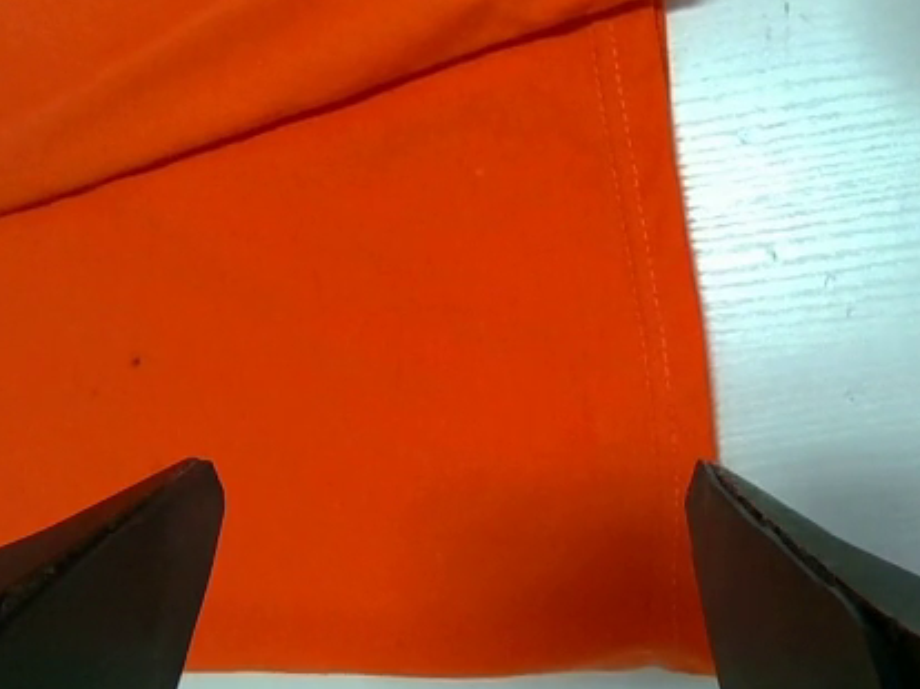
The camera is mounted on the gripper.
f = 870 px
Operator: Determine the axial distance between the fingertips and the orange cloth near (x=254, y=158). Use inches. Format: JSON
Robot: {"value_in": 6.0}
